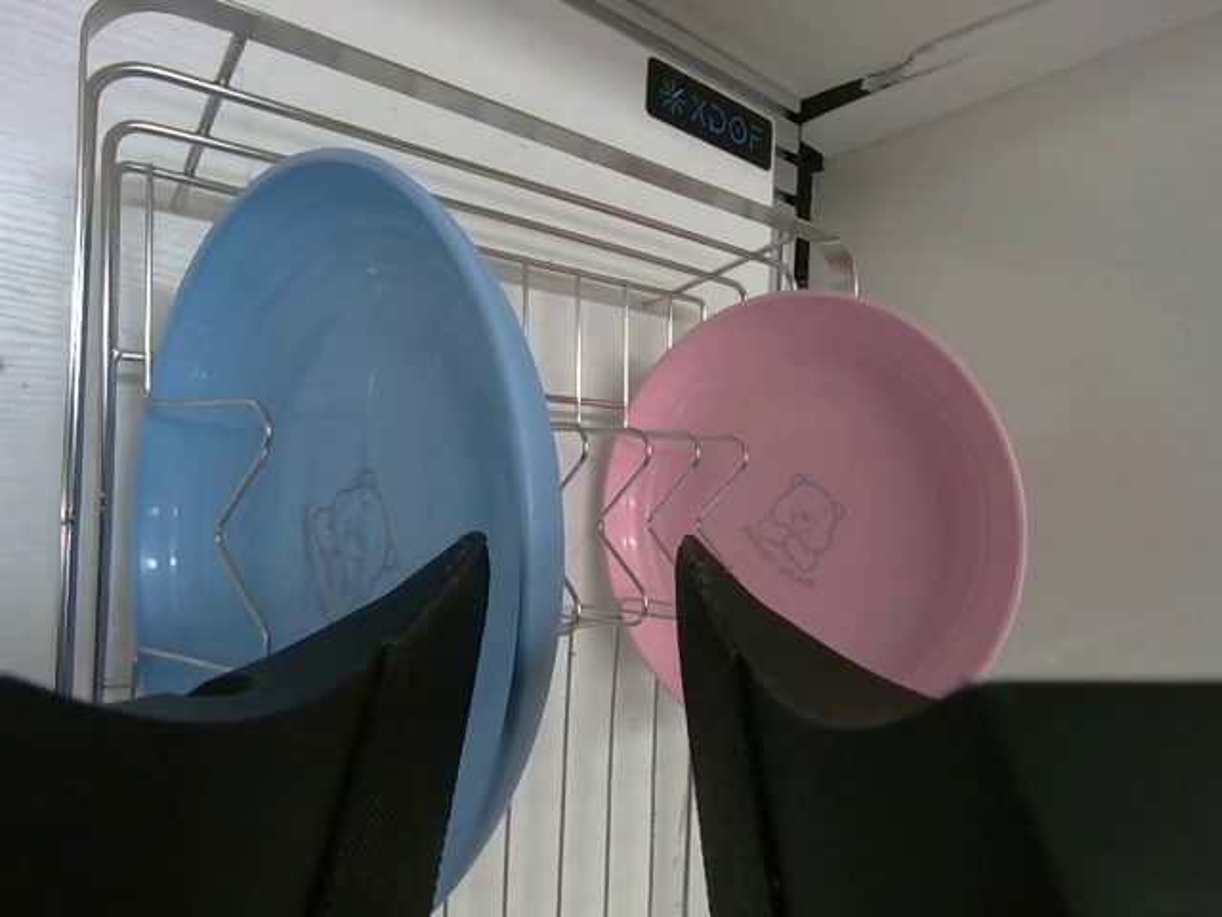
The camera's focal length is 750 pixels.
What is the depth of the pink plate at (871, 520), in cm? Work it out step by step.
Real size: about 18.9 cm
Opposite edges: (605, 497), (1019, 491)
Apparent size = sqrt((1019 - 605)^2 + (497 - 491)^2) = 414 px
Depth = focal length * real size / apparent size = 750 * 18.9 / 414 = 34.2 cm
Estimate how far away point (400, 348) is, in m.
0.186
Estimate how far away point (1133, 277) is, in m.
0.414
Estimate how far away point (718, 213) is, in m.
0.450
